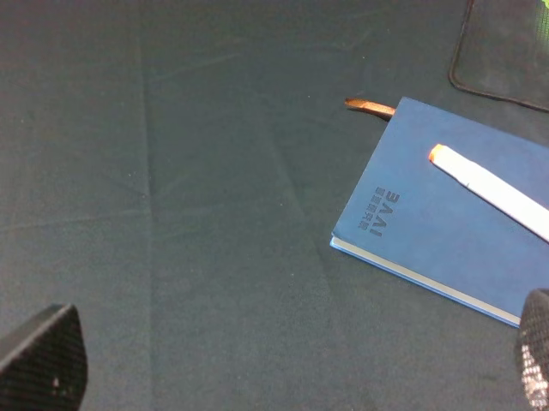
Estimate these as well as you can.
* **gap fingertips the pen at (x=475, y=177) (millimeters):** 306
* **the notebook at (x=410, y=222) side relative to gripper (left/right):** right
* **the notebook at (x=410, y=222) forward distance from tips along the approach axis (millimeters):** 244
